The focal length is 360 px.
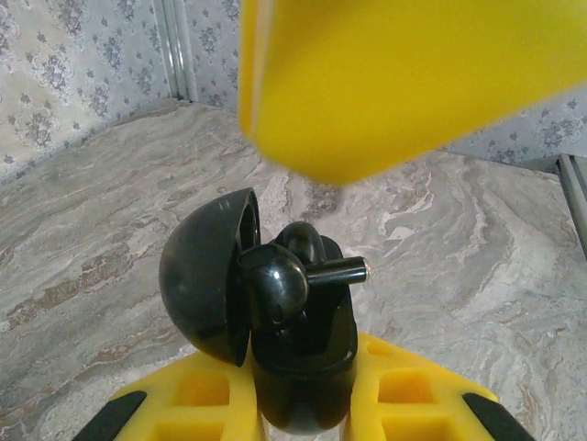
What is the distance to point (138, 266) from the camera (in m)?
0.368

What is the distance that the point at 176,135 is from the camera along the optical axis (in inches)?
23.27

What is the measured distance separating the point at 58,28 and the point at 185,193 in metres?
0.316

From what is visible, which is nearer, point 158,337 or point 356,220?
point 158,337

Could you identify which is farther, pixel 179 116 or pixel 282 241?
pixel 179 116

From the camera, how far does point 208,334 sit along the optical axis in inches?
2.31

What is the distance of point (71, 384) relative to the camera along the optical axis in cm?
27.3

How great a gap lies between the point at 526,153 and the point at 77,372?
69.2 cm

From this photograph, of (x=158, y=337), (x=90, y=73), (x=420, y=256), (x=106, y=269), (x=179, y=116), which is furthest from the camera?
(x=179, y=116)

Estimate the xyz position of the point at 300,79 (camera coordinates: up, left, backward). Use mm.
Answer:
(15, 0, -37)

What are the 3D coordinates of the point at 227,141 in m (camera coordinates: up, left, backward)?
(0.127, 0.114, -0.579)

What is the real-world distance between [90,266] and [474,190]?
0.484m

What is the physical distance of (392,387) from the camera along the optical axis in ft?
0.221

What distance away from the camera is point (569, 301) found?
0.352 m

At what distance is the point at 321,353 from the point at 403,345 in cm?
27.4

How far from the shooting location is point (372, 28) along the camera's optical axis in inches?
1.24

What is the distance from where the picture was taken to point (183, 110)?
2.189ft

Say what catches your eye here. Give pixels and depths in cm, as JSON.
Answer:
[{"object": "open case", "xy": [204, 277], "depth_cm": 6.0}]
